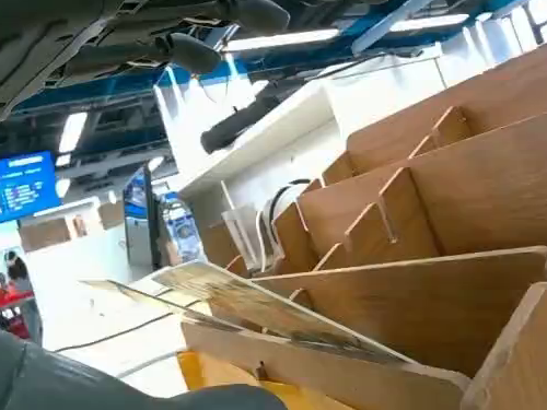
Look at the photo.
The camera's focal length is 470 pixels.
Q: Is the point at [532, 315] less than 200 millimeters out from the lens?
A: Yes
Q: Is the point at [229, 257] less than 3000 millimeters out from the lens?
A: Yes
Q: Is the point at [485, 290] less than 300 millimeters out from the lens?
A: Yes
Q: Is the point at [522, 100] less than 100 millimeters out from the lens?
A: No
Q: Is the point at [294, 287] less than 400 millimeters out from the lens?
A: Yes
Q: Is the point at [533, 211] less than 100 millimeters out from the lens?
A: No
